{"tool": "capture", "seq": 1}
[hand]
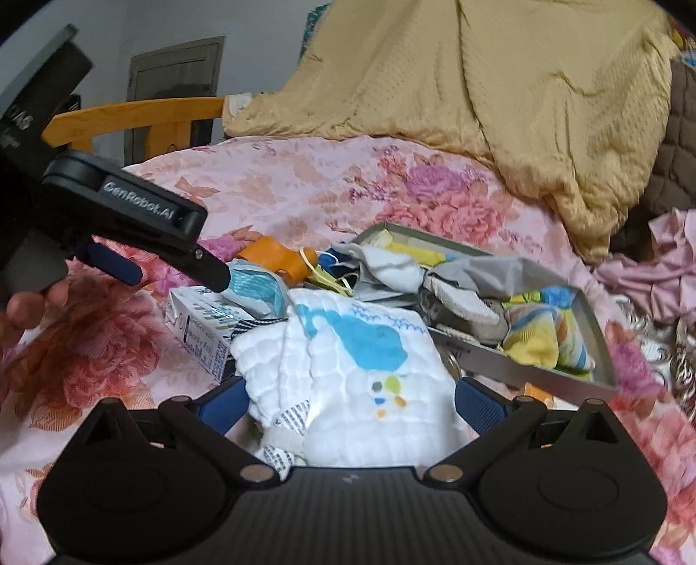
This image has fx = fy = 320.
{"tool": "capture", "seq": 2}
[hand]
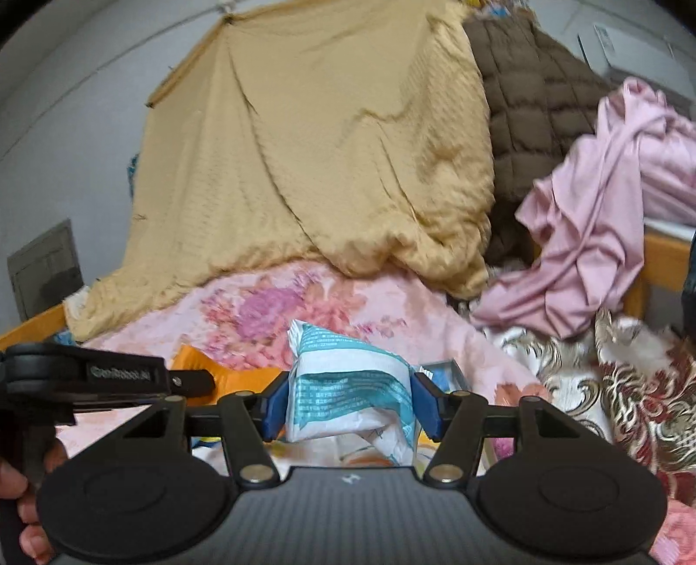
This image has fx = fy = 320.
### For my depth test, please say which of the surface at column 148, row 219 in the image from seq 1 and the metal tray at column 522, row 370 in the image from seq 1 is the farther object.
metal tray at column 522, row 370 in the image from seq 1

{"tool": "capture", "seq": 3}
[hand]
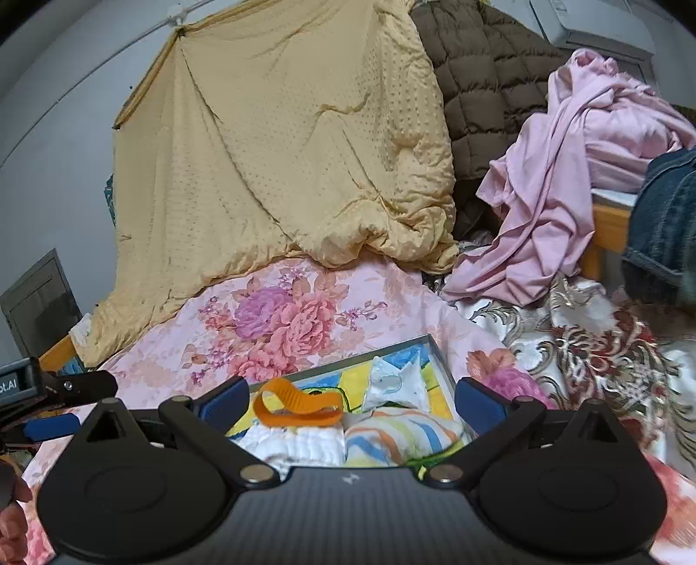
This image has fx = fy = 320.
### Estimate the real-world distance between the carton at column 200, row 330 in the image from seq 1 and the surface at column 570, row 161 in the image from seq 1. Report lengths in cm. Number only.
86.7

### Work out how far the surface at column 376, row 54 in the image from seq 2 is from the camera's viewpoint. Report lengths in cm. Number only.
81.3

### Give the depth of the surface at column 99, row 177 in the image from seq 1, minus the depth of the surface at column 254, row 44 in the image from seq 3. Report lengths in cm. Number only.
-75.1

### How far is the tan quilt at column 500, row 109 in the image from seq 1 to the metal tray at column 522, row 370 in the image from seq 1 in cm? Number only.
76.5

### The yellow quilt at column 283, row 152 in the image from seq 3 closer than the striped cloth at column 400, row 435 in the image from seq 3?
No

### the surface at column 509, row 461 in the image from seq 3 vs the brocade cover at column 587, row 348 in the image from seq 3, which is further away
brocade cover at column 587, row 348 in the image from seq 3

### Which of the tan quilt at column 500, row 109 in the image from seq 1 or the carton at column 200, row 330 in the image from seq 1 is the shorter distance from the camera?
carton

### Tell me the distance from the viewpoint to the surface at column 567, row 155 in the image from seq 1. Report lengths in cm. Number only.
64.8

